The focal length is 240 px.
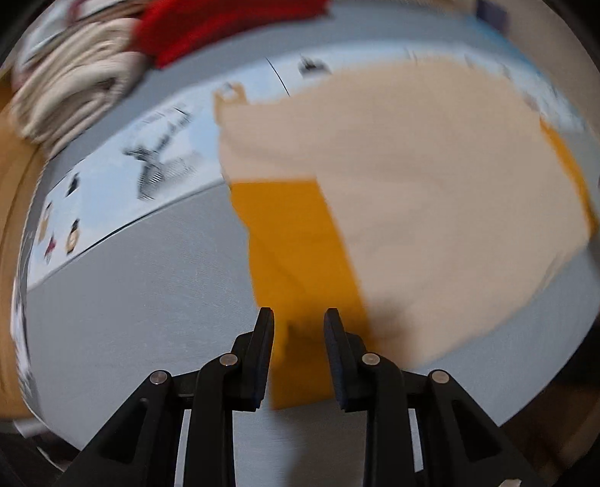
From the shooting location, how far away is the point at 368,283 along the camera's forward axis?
0.608 feet

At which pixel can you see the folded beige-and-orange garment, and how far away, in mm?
(432, 208), 194 mm

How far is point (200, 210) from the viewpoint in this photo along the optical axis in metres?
0.249

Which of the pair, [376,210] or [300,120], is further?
[300,120]

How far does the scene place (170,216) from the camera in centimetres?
25.3

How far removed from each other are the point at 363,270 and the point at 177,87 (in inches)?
20.90

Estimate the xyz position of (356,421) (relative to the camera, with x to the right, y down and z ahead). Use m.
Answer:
(0.050, 0.153, 0.155)

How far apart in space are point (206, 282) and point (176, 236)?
7.3 centimetres

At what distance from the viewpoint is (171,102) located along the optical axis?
0.360 metres

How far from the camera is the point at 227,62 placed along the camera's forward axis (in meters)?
0.390

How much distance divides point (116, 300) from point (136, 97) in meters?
0.542

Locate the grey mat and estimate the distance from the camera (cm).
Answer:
(146, 285), 22.6 cm

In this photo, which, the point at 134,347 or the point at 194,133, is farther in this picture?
the point at 194,133

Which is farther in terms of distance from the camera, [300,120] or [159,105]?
[159,105]

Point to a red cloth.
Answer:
(222, 22)

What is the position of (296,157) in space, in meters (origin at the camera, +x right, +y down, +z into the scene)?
(-0.004, -0.088, 0.229)

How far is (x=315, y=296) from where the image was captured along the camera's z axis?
18.6 centimetres

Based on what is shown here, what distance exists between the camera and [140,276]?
23.0 cm

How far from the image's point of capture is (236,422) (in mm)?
165

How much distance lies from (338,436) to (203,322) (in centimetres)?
16.6
